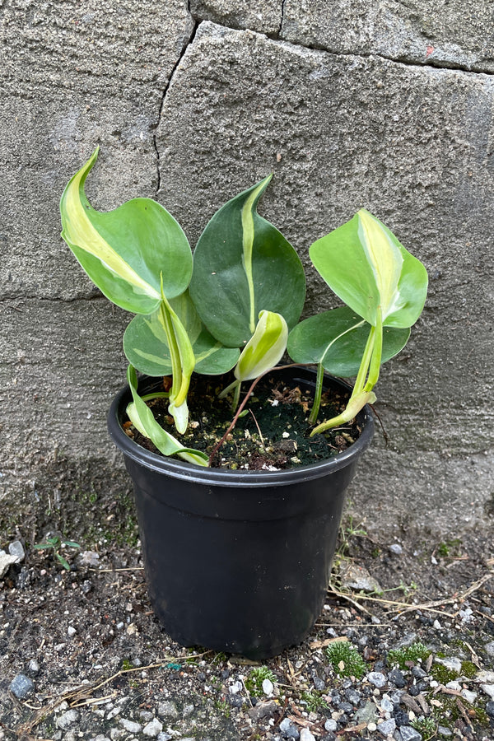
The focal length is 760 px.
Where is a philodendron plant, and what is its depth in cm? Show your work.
Location: (240, 300)
Endpoints: (85, 270), (413, 322)
Apparent span = sqrt((413 - 85)^2 + (322 - 270)^2) = 332 px
Real span: about 14.4 cm
Distance from the camera = focal length * real span / apparent span = 760 * 14.4 / 332 = 33.0 cm
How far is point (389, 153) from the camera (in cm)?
36.8
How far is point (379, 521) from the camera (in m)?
0.439
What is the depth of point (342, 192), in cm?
37.4
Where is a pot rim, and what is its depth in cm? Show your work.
Location: (236, 475)
Endpoints: (113, 440), (365, 448)
Apparent span = sqrt((365 - 113)^2 + (448 - 440)^2) = 252 px
Real span: about 10.4 cm
Distance from the camera = focal length * real span / apparent span = 760 * 10.4 / 252 = 31.4 cm
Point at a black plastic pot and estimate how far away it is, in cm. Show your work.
Location: (239, 541)
Endpoints: (128, 388), (303, 637)
Apparent span = sqrt((303 - 128)^2 + (637 - 388)^2) = 304 px
Real span: about 13.5 cm
Distance from the camera = focal length * real span / apparent span = 760 * 13.5 / 304 = 33.8 cm
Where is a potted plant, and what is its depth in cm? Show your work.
Location: (242, 330)
Endpoints: (234, 198), (250, 655)
Apparent span = sqrt((250 - 234)^2 + (655 - 198)^2) = 457 px
Real span: about 20.4 cm
Distance from the camera = focal length * real span / apparent span = 760 * 20.4 / 457 = 33.9 cm
